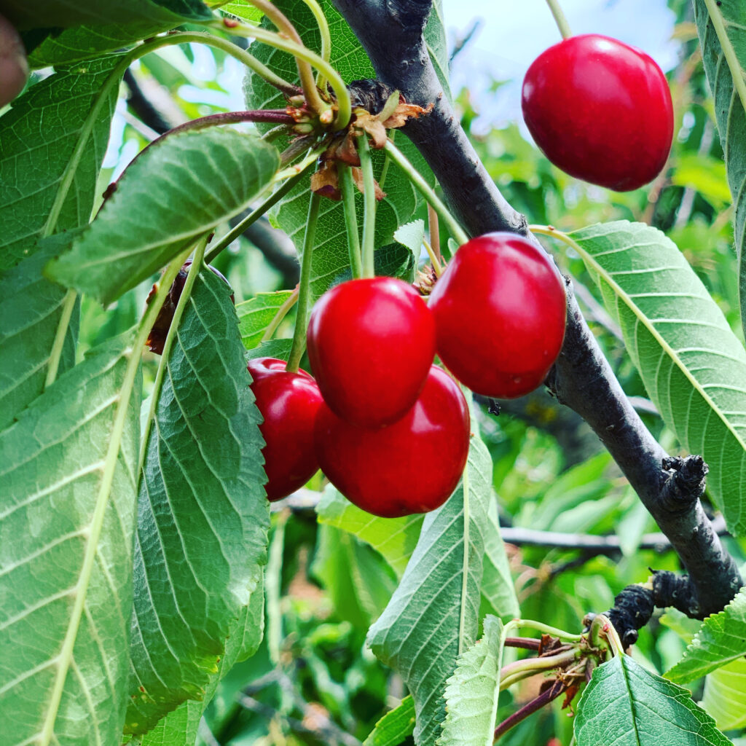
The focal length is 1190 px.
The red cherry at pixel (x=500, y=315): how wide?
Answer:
My estimate is 0.8 in.
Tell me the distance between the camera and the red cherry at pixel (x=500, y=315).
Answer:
5.7 in or so.
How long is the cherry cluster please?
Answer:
About 1.7 in.
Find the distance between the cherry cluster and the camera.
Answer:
That's 5.6 in.
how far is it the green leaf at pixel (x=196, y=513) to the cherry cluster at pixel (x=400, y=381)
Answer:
1.6 in
